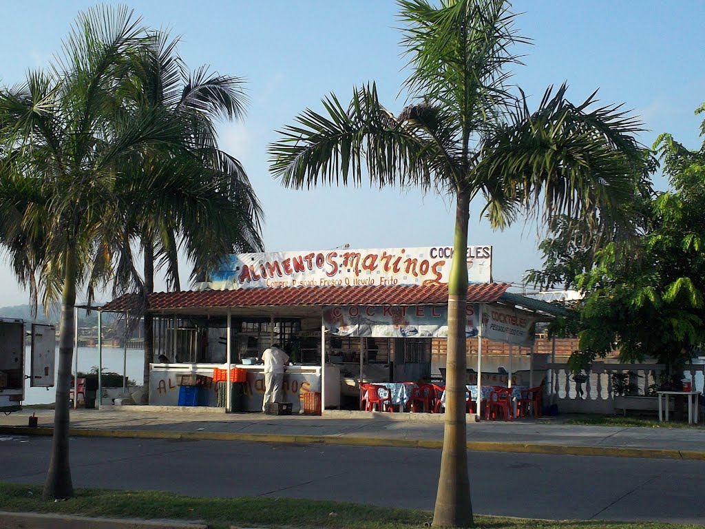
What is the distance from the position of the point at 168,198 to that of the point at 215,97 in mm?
13519

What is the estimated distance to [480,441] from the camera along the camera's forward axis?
603 inches

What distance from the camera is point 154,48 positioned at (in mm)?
18203

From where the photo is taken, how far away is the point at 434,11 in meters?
7.96

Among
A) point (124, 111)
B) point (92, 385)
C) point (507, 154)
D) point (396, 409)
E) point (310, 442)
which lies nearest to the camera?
point (507, 154)

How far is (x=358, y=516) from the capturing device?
8.21 metres

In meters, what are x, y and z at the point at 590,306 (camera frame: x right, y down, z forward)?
(5.23, 0.93, 18.19)

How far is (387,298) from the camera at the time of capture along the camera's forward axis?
18781mm

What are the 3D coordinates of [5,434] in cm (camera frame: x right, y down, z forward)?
(-772, 379, 1838)

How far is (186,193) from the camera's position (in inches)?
413

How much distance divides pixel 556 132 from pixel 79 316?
18.7 m

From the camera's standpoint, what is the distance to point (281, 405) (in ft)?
67.1

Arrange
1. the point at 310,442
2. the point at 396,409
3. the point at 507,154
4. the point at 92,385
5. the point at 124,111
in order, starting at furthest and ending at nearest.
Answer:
the point at 92,385 → the point at 396,409 → the point at 310,442 → the point at 124,111 → the point at 507,154

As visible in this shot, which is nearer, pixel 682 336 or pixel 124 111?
pixel 124 111

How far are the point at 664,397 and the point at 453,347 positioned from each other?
13.4 meters

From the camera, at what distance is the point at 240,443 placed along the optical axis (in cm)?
1648

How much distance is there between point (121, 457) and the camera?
14.4 meters

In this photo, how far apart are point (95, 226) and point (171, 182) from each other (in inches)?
44.2

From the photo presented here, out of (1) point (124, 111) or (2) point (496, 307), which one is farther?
(2) point (496, 307)

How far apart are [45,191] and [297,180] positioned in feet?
11.7

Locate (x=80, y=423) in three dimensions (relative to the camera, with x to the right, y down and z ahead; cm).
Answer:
(-639, 374, 1939)

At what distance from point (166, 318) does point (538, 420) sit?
444 inches

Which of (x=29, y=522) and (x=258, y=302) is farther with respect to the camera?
(x=258, y=302)
